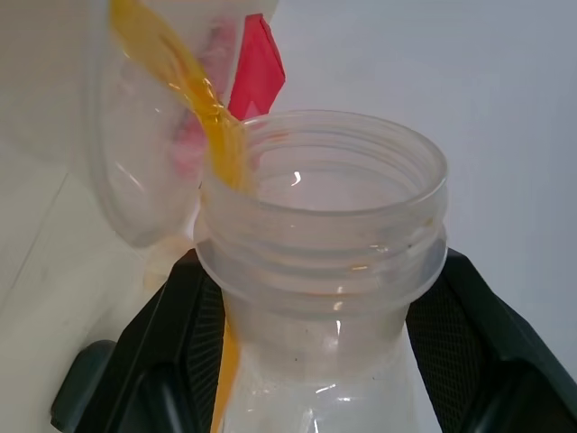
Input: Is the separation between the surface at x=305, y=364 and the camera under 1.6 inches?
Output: No.
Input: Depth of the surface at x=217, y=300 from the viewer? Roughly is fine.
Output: 3 inches from the camera.
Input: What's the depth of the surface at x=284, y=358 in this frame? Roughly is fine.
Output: The depth is 3 inches.
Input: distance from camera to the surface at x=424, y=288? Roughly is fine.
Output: About 3 inches.
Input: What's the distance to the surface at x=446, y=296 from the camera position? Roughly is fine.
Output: It's about 3 inches away.
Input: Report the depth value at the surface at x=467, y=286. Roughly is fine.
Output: The camera is 3 inches from the surface at x=467, y=286.
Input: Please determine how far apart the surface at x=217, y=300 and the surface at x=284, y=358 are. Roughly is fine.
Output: Roughly 1 inch in a straight line.
